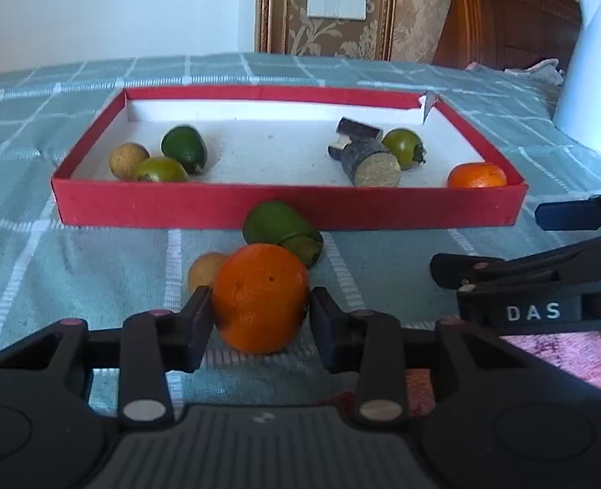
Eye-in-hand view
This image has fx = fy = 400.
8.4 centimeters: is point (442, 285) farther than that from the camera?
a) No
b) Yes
b

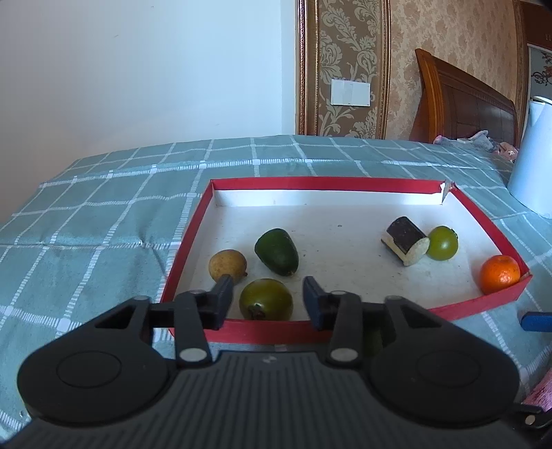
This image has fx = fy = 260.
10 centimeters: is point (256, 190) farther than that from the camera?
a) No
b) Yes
b

